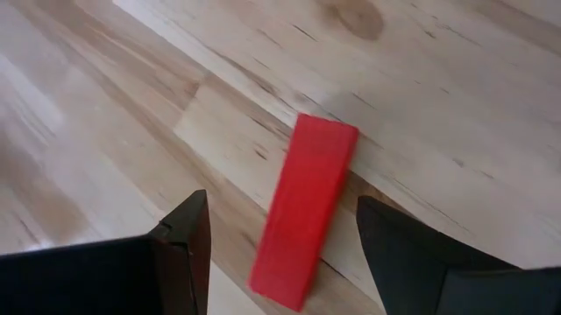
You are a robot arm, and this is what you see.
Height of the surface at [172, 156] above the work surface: 0.0 centimetres
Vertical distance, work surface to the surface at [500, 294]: 8.7 centimetres
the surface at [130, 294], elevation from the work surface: 10.8 centimetres
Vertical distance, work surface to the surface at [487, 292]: 8.4 centimetres
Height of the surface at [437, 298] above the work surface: 7.1 centimetres
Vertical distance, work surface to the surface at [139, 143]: 0.0 centimetres
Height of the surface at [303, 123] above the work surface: 1.5 centimetres
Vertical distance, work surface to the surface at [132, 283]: 10.8 centimetres
